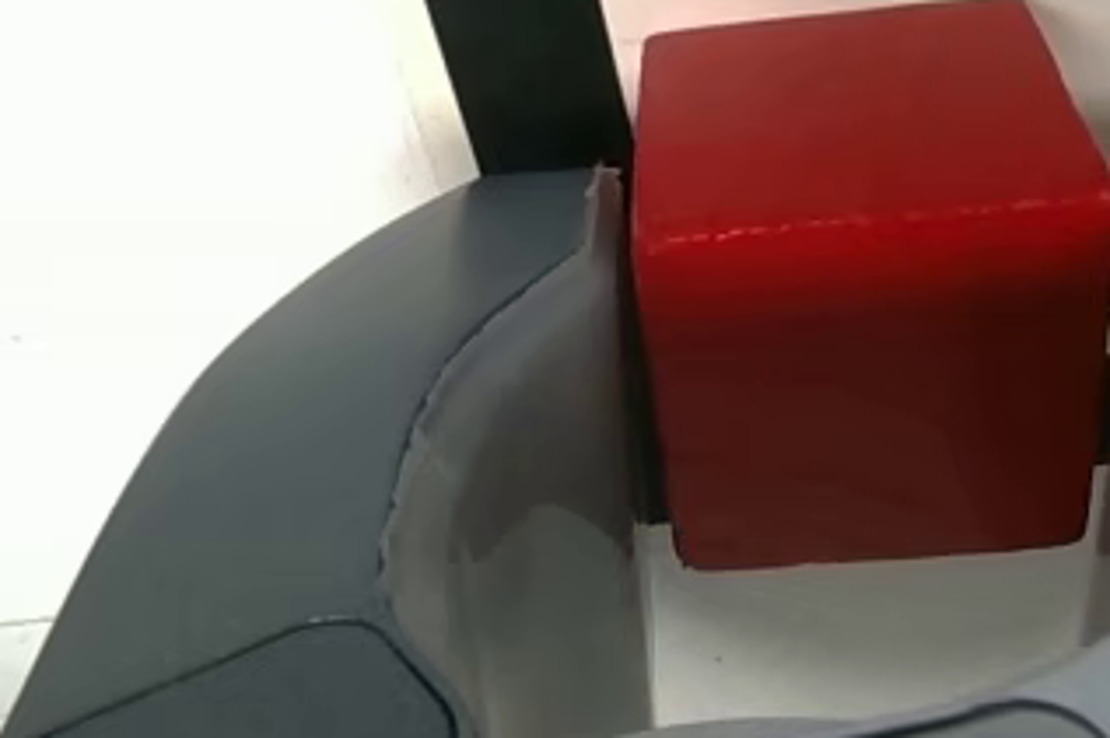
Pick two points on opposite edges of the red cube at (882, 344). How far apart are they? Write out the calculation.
Real size ≈ 5.5 cm
Endpoints: (860, 14), (896, 554)
Apparent size = √((896 − 860)² + (554 − 14)²) = 541 px
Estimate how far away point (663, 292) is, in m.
0.112
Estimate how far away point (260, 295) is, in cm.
16.8
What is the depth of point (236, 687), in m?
0.073
